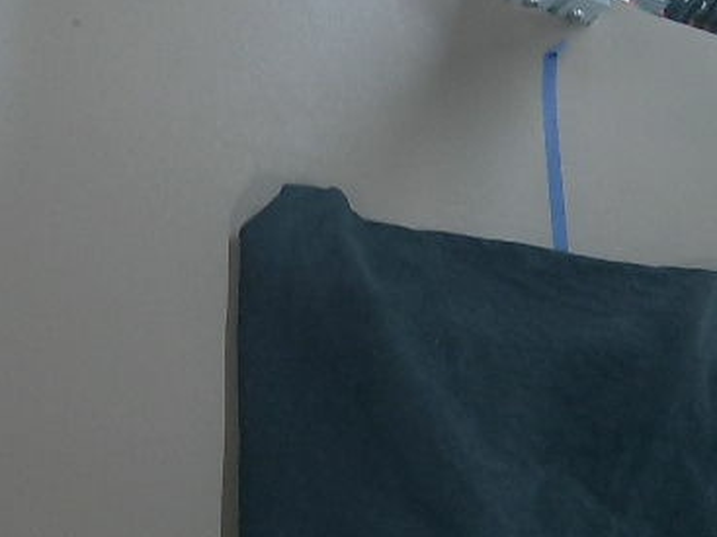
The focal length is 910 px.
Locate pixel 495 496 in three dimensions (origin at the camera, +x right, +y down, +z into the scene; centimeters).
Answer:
(6.2, 10.5, 42.1)

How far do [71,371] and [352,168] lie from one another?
181 mm

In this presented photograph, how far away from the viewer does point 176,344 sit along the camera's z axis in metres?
0.40

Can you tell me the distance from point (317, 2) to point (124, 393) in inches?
9.57

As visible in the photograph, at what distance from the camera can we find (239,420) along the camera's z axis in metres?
0.40

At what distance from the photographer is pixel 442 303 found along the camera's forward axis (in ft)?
1.52

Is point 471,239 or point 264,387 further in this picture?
point 471,239

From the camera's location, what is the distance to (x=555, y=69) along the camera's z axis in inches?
22.20

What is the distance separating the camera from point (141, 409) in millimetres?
381

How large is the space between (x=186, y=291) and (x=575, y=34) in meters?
0.32

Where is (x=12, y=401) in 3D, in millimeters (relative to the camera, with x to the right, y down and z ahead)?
(-140, 54, 358)

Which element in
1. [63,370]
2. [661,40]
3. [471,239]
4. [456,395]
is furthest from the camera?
[661,40]

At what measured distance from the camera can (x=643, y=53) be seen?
606 millimetres

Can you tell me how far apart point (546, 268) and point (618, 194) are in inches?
3.28

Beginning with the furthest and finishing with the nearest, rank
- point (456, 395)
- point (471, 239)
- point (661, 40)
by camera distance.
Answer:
point (661, 40) → point (471, 239) → point (456, 395)

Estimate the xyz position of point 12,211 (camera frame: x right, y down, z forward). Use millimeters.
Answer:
(-150, -25, 383)

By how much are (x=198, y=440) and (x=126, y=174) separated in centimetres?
12.7

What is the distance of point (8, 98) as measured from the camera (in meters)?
0.40

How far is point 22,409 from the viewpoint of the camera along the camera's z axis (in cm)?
35.8

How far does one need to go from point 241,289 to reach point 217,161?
2.63 inches

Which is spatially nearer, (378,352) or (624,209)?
(378,352)

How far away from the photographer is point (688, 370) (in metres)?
0.53

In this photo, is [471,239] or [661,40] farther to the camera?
[661,40]
